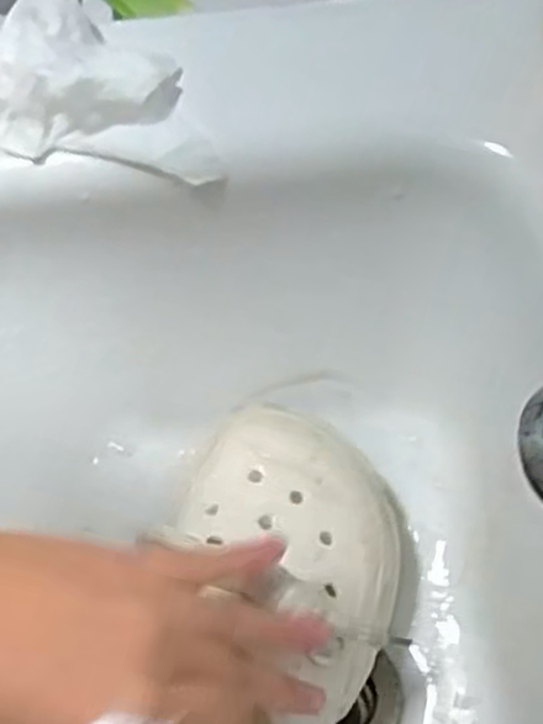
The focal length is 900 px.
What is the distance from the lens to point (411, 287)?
0.450m

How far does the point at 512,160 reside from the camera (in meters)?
0.399

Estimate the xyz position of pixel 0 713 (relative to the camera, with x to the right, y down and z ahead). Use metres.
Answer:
(-0.069, 0.090, 0.232)

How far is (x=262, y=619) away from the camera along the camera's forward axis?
30.7 cm

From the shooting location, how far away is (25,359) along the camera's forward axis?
0.450 meters

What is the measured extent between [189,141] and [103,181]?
1.80 inches

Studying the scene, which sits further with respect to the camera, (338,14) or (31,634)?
(338,14)

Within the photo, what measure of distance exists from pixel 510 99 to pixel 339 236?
102mm

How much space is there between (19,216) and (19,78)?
6.2 cm

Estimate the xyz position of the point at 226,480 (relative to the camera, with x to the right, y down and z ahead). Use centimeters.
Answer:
(-1.9, 5.1, 38.9)

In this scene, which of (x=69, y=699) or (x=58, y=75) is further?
(x=58, y=75)

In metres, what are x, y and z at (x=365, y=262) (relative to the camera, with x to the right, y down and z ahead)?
(0.047, -0.049, 0.449)

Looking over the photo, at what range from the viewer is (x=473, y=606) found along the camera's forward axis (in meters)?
0.417

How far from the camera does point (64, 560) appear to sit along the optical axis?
26.5 centimetres

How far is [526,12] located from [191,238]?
18.3 centimetres

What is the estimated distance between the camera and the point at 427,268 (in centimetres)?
44.2

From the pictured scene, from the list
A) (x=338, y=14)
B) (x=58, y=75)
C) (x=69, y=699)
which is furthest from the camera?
(x=338, y=14)

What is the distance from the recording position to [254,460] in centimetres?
39.3

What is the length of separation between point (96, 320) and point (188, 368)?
0.170 ft

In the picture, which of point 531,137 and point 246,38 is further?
point 246,38

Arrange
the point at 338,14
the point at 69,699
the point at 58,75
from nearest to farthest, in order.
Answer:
the point at 69,699 < the point at 58,75 < the point at 338,14

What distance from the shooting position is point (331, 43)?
42.8 centimetres

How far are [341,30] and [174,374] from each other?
0.186m
